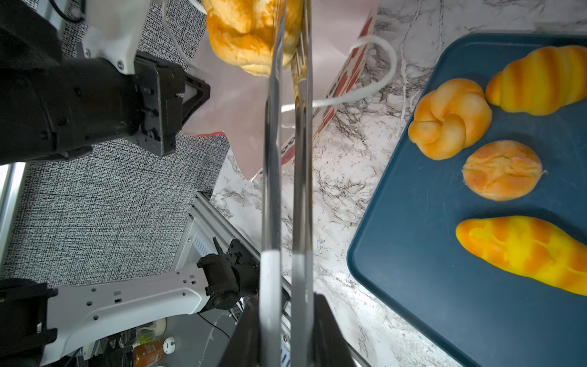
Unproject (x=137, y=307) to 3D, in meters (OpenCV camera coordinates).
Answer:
(-0.212, 0.156, 0.306)

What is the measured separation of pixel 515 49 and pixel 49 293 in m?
0.64

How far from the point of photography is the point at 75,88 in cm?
13.7

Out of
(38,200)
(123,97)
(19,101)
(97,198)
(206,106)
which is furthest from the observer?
(97,198)

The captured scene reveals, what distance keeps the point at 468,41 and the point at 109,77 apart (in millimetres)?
443

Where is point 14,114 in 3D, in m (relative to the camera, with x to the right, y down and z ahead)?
(-0.147, -0.034, 0.115)

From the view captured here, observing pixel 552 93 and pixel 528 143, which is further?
pixel 528 143

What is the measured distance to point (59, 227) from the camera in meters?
0.49

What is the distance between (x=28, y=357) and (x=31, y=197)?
14.27 inches

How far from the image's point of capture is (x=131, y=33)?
0.16 metres

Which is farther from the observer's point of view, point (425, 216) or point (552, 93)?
point (425, 216)

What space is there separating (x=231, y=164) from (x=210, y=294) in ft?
1.09

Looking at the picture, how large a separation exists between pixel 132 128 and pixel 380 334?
410 mm

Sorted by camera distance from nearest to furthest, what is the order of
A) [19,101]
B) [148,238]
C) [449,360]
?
[19,101], [449,360], [148,238]

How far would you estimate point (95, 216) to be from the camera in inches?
21.03

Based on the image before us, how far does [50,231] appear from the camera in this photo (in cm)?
48.2

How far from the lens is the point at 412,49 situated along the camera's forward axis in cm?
39.3

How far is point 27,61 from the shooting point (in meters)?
0.11

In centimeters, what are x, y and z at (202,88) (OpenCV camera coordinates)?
(-9.4, -9.2, 23.5)

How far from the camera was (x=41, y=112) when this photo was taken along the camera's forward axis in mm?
124

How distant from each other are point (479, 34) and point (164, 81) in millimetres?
415

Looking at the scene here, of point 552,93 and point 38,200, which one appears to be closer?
point 552,93

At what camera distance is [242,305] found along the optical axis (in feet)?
1.71
